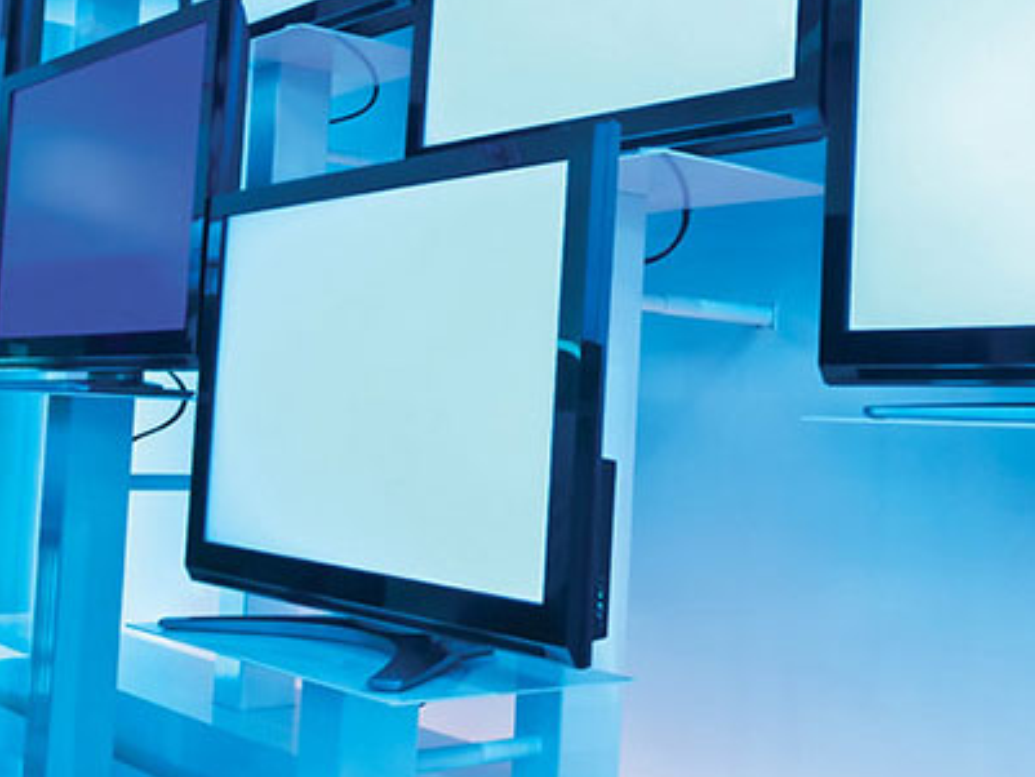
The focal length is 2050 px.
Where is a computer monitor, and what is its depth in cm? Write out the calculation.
Position in the image: (416, 393)
Edges: (385, 620), (447, 151)
Apparent size = √((447 - 385)² + (620 - 151)²) = 473 px
Physical size ≈ 59.7 cm
Distance from the camera = focal length · physical size / apparent size = 2050 · 59.7 / 473 = 258.7 cm
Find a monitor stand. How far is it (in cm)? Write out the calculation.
Position in the image: (349, 631)
Edges: (163, 618), (486, 654)
Apparent size = √((486 - 163)² + (654 - 618)²) = 325 px
Physical size ≈ 40.9 cm
Distance from the camera = focal length · physical size / apparent size = 2050 · 40.9 / 325 = 258.0 cm
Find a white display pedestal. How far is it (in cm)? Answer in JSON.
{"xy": [597, 713], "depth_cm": 302.2}
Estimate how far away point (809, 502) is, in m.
3.495
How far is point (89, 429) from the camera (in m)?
3.492
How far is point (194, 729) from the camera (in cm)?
346.5
